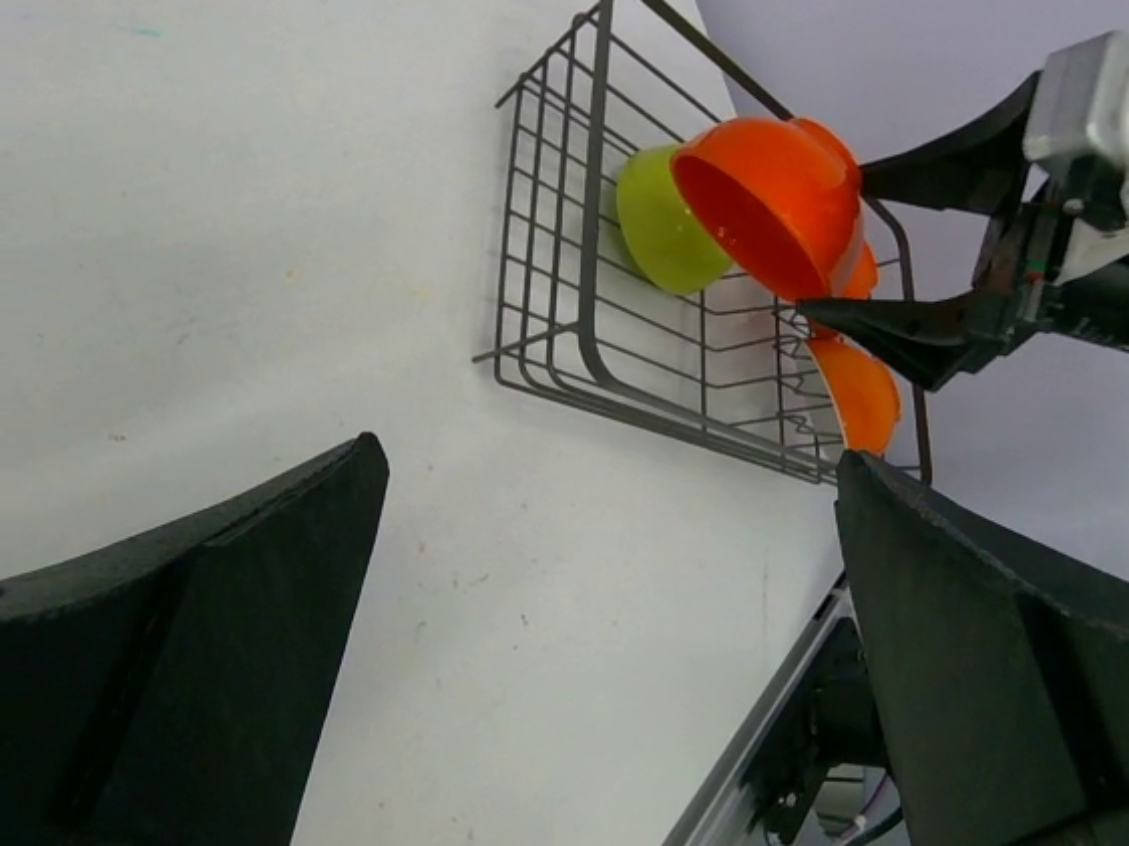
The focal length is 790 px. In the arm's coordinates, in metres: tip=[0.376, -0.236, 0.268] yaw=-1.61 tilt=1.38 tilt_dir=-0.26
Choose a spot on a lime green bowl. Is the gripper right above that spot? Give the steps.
Lime green bowl: at (671, 248)
Going straight down, the gripper lands at: (142, 575)
Gap right in the picture ≈ 0.252 m
Gap up in the picture ≈ 0.243 m
Picture right, in the arm's axes = (cos(yaw), sin(yaw)) = (cos(-1.61), sin(-1.61)) = (-0.039, -0.999)
Picture up, in the arm's axes = (-sin(yaw), cos(yaw)) = (0.999, -0.039)
Move = gap right · picture right + gap up · picture up = 0.252 · (-0.039, -0.999) + 0.243 · (0.999, -0.039) = (0.233, -0.261) m
Target = tip + move = (0.376, -0.236) + (0.233, -0.261) = (0.609, -0.497) m
Distance to move = √(0.233² + (-0.261)²) = 0.350 m
Lined up (within 0.02 m)? 0.350 ≥ 0.02, so no
